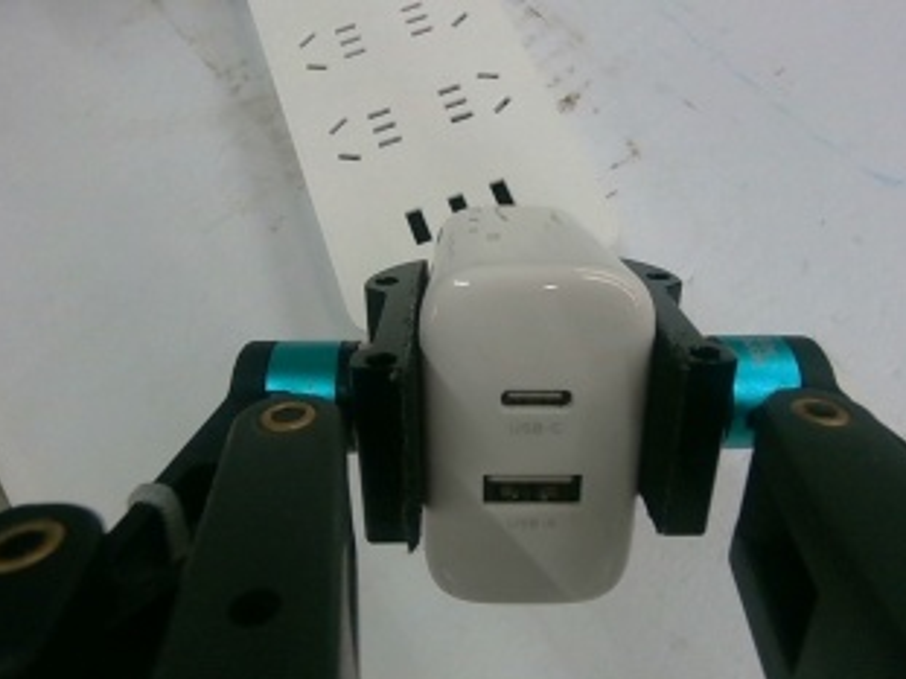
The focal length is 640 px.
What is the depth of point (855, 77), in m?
0.24
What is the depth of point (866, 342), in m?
0.20
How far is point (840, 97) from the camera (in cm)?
23.9
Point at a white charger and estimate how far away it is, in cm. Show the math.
Pixel: (537, 322)
Edge pixels: (426, 405), (642, 405)
Span in pixels = 642 - 426 = 216 px
Actual span ≈ 3.1 cm
Distance from the camera = focal length * actual span / span in pixels = 640 * 3.1 / 216 = 9.2 cm
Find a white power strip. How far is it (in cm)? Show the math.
Pixel: (429, 129)
Edge pixels: (300, 165), (541, 86)
Span in pixels = sqrt((541 - 300)^2 + (165 - 86)^2) = 254 px
Actual span ≈ 8.4 cm
Distance from the camera = focal length * actual span / span in pixels = 640 * 8.4 / 254 = 21.2 cm
